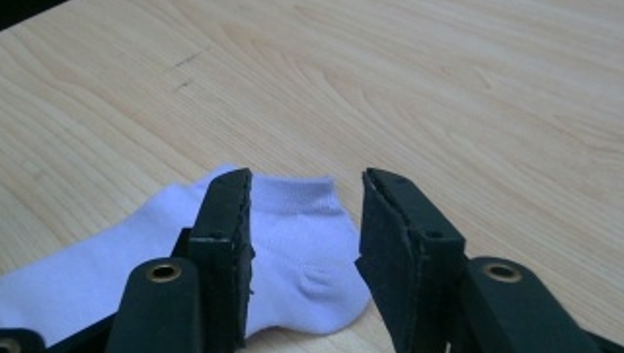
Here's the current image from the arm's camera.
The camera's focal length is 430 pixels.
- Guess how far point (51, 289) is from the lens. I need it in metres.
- Estimated at 0.164 metres.
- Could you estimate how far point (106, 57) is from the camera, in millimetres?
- About 282 millimetres.
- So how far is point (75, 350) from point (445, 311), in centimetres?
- About 6.1 centimetres.
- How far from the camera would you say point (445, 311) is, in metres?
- It's roughly 0.078 metres from the lens.
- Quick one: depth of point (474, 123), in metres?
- Estimated at 0.242 metres.
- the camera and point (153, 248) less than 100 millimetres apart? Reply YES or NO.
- NO
